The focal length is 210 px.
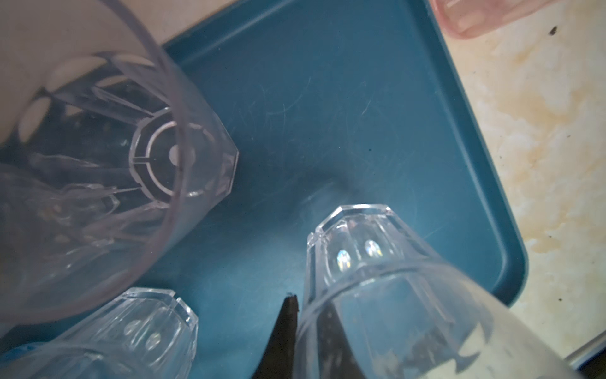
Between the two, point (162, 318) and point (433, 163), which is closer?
point (162, 318)

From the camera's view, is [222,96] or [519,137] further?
[519,137]

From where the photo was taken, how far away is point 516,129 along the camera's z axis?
164 mm

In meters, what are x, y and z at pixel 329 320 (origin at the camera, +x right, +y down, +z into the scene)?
(0.009, 0.045, 0.077)

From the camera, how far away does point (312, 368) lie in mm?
63

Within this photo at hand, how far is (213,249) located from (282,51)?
0.436 ft

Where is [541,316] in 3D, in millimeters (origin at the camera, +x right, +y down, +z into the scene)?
(207, 107, 187)

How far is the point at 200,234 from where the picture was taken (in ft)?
0.479

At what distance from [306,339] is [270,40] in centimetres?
15.2

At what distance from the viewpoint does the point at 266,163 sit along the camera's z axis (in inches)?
5.69

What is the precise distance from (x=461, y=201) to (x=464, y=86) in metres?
0.080

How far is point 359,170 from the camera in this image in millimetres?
152

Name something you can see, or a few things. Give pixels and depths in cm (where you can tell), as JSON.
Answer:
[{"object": "clear faceted glass", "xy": [354, 236]}, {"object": "tray floor", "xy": [327, 98], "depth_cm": 14.4}]

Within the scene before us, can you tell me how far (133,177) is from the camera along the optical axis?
0.448 feet

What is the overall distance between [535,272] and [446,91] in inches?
6.54

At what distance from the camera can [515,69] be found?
158mm

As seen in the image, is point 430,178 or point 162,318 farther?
point 430,178

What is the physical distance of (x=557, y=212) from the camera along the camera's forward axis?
176 mm
